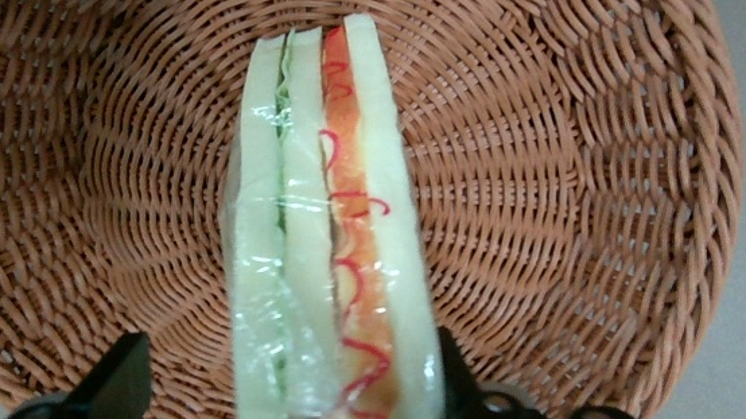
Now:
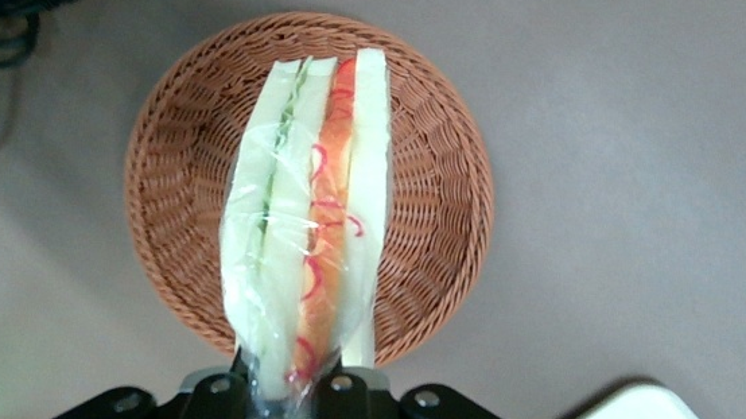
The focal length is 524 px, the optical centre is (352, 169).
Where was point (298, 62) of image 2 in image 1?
moved
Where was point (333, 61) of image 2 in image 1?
moved
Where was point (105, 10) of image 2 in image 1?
out of view
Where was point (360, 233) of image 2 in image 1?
moved
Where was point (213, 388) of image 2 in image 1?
on the gripper
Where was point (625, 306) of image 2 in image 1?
out of view
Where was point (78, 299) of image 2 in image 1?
out of view
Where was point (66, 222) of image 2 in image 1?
out of view
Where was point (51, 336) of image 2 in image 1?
out of view
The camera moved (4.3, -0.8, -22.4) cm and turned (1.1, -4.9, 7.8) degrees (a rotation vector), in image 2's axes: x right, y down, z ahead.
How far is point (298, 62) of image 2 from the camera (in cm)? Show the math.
Match in image 1: it moved, so can't triangulate
Estimated depth ≈ 17.7 cm
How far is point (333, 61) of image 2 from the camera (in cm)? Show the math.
Match in image 1: it moved, so can't triangulate
Estimated depth ≈ 17.6 cm
